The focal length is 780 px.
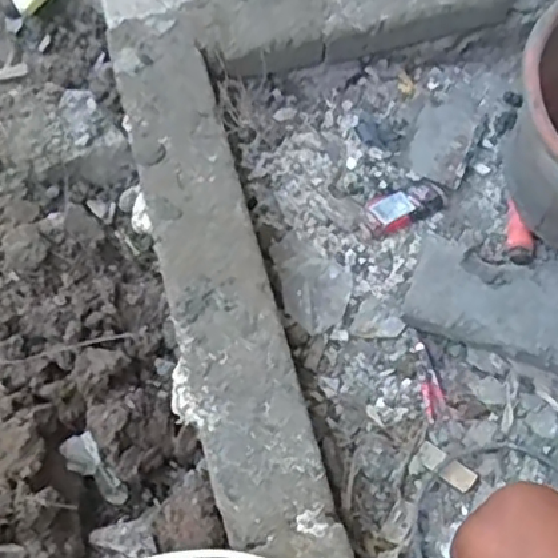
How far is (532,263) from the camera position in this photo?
2.881 ft

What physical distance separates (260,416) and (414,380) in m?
0.205

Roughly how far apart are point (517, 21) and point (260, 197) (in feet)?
1.307

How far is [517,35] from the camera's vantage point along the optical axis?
3.245 feet

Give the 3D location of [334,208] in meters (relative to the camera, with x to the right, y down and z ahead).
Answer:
(0.067, -0.081, 0.921)

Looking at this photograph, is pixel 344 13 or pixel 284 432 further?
pixel 344 13

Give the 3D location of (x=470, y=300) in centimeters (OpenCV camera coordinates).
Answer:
(20.5, 2.3, 81.3)

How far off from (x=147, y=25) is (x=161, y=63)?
0.054 meters

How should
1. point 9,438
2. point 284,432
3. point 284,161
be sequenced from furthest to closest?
point 284,161
point 9,438
point 284,432

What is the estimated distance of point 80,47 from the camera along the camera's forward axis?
112.7 cm

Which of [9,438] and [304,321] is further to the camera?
[304,321]

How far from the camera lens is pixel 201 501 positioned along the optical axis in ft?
2.485

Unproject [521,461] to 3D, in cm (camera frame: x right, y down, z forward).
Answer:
(25.0, 18.8, 76.7)

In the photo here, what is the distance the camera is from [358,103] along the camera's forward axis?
983 mm

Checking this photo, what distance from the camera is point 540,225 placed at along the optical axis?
0.843 metres

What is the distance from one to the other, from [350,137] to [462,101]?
0.152 metres

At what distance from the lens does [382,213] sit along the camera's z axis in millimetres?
909

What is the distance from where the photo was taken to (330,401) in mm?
816

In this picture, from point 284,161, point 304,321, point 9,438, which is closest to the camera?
point 9,438

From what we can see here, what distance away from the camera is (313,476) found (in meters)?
0.673

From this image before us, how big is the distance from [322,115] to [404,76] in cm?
11.4

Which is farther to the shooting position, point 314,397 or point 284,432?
point 314,397

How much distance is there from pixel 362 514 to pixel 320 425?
0.332ft
